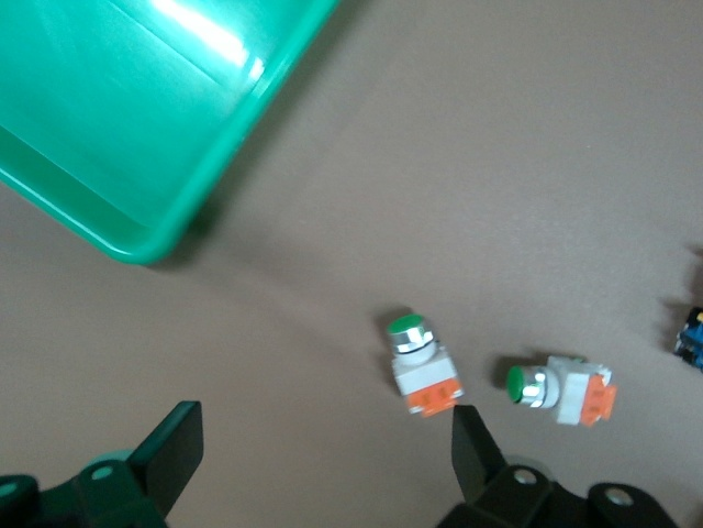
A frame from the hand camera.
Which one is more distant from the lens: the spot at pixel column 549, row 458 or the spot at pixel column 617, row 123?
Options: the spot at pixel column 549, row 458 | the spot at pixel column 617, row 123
the spot at pixel column 549, row 458
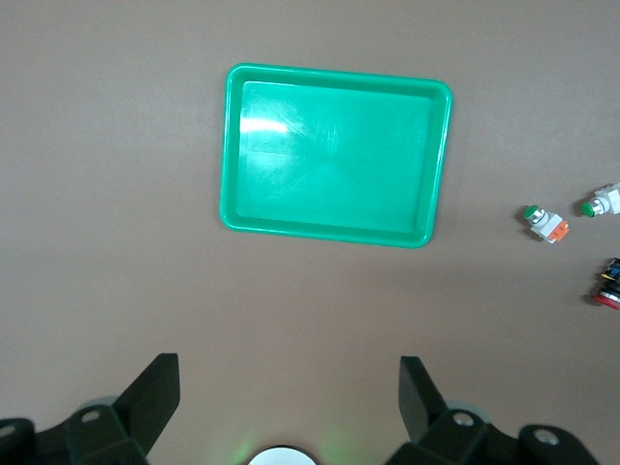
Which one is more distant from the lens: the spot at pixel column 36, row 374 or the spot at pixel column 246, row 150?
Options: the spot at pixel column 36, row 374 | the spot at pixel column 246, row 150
the spot at pixel column 36, row 374
